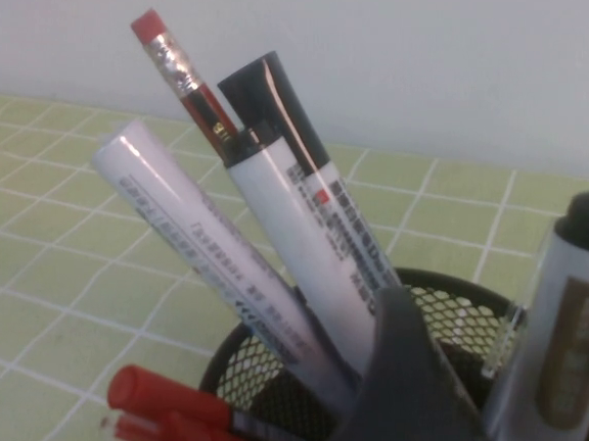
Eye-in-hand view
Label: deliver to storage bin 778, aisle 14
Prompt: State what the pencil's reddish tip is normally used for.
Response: It is an eraser, used to rub out pencil marks.

Prompt: How much distance separates the camera from point (291, 246)?
Response: About 14.4 centimetres from the camera.

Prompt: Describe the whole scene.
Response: A dark mesh holder is filled with writing tools, including white markers, red items and a pencil with an eraser. It stands in front of a pale green surface with a grid of light lines. A plain, light-coloured wall is behind it.

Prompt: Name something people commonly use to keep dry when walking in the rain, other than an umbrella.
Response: A raincoat

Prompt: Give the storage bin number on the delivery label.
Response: Bin 778

